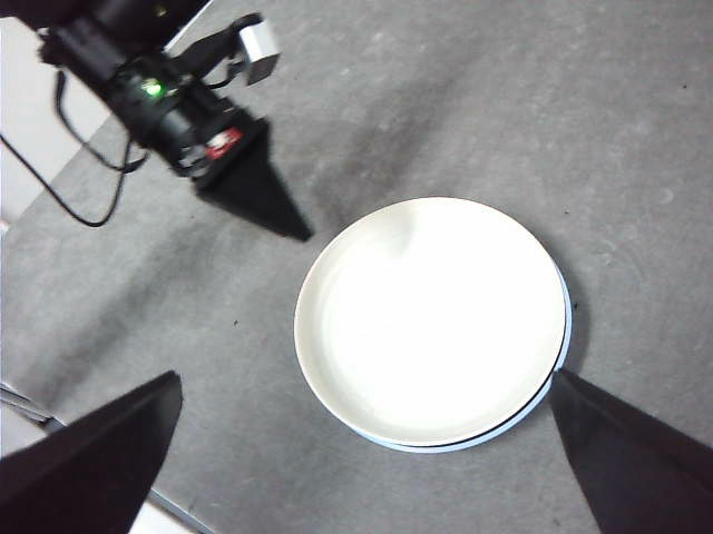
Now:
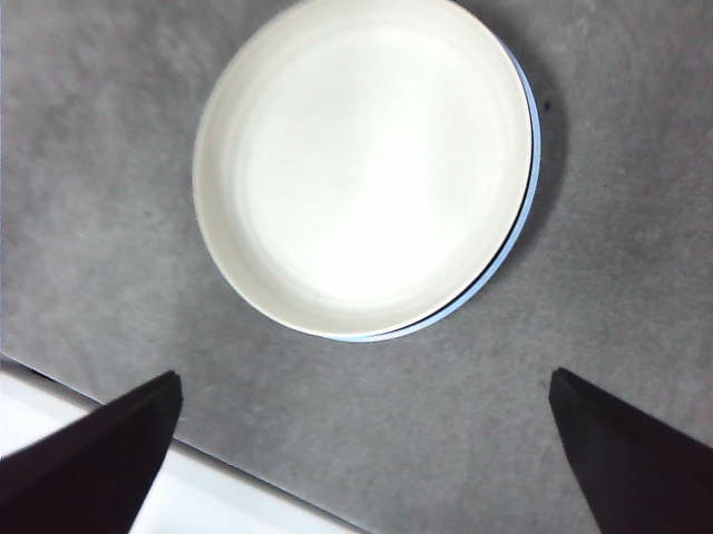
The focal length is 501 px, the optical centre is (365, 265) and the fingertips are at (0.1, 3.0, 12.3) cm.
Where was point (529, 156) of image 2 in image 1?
[562, 330]
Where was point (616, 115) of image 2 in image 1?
[627, 322]
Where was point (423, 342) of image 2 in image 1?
[456, 469]
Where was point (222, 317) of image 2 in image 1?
[279, 418]
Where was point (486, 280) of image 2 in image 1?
[517, 421]
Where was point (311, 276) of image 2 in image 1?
[369, 394]
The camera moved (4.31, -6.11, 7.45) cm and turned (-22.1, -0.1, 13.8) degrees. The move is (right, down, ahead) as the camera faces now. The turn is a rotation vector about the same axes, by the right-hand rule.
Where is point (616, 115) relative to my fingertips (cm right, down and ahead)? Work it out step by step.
In image 1: (627, 322)
Lens distortion: small
With the camera's turn undone = (627, 322) rotated by (22.1, 0.1, -13.8) degrees = (625, 57)
Parallax in y = 57 - 115 = -58 px
Pixels from centre = 57 - 265 = -208 px
Depth = (focal length × move down - pixels from centre × move ahead) / parallax = (501 × (-6.11) - (-208) × 7.45) / (-58) = (-3061.11 - (-1549.6)) / (-58) = -1511.51 / (-58) = 26.1 cm
Right of the camera = (x - centre x) × depth / focal length = (616 - 365) × 26.1 / 501 = 13.1 cm
Down from the camera = (y - centre y) × depth / focal length = (115 - 265) × 26.1 / 501 = -7.8 cm
Offset = (right, down, depth) - fingertips = (13.1, -7.8, 26.1) - (0.1, 3.0, 12.3) = (13.0, -10.8, 13.8) cm
Between the fingers? no
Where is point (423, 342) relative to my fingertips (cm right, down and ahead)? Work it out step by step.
In image 1: (456, 469)
Lens distortion: small
With the camera's turn undone = (456, 469) rotated by (22.1, 0.1, -13.8) degrees = (471, 242)
Parallax in y = 242 - 342 = -100 px
Pixels from centre = 242 - 265 = -23 px
Depth = (focal length × move down - pixels from centre × move ahead) / parallax = (501 × (-6.11) - (-23) × 7.45) / (-100) = (-3061.11 - (-171.35)) / (-100) = -2889.76 / (-100) = 28.9 cm
Right of the camera = (x - centre x) × depth / focal length = (423 - 365) × 28.9 / 501 = 3.3 cm
Down from the camera = (y - centre y) × depth / focal length = (342 - 265) × 28.9 / 501 = 4.4 cm
Offset = (right, down, depth) - fingertips = (3.3, 4.4, 28.9) - (0.1, 3.0, 12.3) = (3.2, 1.4, 16.6) cm
Between the fingers? no
